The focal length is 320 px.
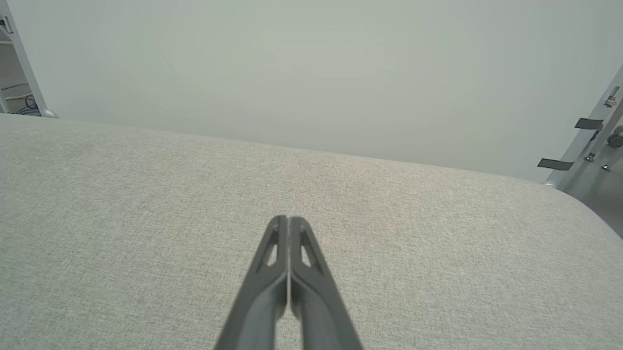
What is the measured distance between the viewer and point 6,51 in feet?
6.26

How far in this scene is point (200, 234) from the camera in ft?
0.92

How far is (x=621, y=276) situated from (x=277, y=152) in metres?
0.40

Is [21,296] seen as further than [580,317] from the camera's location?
No

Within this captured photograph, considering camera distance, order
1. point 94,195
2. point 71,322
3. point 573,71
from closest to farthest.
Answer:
point 71,322 → point 94,195 → point 573,71

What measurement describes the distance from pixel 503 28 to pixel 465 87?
0.10 m

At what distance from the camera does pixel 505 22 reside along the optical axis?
1.824ft

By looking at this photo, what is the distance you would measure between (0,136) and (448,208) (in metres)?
0.59

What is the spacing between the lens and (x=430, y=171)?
458mm

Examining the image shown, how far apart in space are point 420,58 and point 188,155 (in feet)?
1.46

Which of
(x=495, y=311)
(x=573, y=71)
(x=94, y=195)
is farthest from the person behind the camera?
(x=573, y=71)

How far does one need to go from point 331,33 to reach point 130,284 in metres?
0.52

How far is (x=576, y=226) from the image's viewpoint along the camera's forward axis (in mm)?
391

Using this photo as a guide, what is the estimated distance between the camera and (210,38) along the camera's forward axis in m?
0.60

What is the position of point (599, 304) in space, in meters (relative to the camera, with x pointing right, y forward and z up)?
(0.255, 0.290, -0.115)

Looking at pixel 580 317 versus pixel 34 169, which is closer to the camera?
pixel 580 317

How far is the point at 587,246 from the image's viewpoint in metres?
0.36

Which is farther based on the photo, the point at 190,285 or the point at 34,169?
the point at 34,169

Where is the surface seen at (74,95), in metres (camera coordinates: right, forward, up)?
(-0.563, 0.700, 0.192)

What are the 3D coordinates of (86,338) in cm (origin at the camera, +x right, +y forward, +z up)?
(-15.4, 19.3, -11.3)

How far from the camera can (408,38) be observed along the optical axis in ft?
1.91

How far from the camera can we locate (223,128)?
712mm

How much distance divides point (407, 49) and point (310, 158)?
0.978 ft
